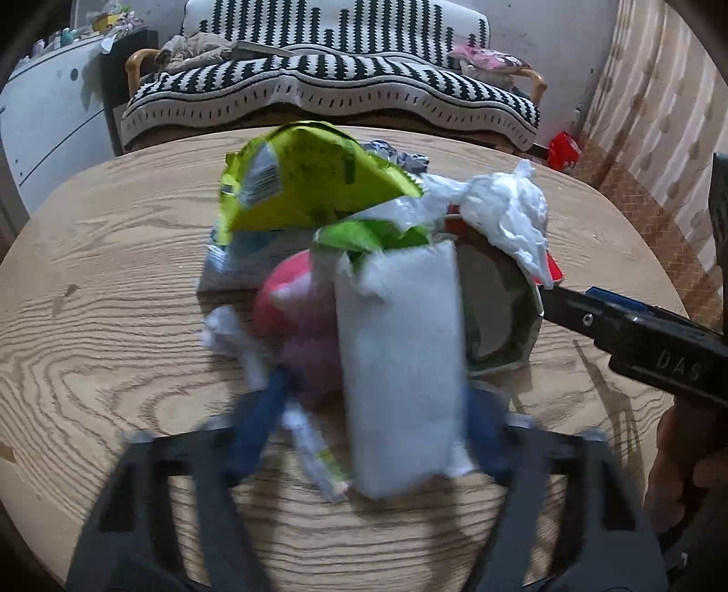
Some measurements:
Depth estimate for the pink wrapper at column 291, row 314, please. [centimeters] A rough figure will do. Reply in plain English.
I'd say 11 centimetres.
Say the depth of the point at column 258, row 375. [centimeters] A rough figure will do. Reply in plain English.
13 centimetres.
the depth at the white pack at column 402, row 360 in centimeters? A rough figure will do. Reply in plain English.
9 centimetres.
